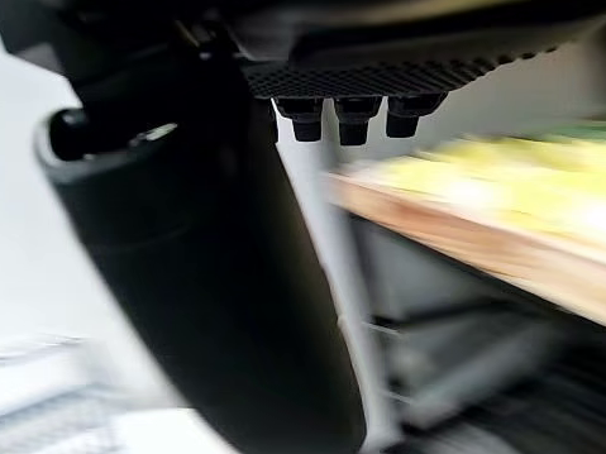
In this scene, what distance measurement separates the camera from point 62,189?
0.186 ft

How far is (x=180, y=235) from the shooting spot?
0.059m

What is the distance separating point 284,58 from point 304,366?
5.7 cm

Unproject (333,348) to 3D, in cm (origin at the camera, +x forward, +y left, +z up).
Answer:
(8.1, -0.7, -2.6)

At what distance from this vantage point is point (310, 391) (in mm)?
81

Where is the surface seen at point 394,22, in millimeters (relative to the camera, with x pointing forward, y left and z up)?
(49, -12, 27)

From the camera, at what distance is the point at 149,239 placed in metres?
0.059

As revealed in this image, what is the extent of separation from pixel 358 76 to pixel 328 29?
0.054ft

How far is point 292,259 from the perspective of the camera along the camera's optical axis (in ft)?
0.227

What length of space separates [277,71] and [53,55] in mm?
31

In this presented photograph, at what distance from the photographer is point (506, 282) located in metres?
0.455

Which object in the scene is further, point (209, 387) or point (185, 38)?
point (209, 387)

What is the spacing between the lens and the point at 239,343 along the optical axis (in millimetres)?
70

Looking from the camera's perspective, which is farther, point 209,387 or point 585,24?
point 209,387

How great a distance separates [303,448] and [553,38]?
0.093 meters

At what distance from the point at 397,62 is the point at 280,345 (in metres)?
0.054

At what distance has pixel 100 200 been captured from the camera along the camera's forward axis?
0.057m

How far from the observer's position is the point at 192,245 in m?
0.060

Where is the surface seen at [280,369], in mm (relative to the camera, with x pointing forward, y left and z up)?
(76, 4, -28)

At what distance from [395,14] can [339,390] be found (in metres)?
0.074
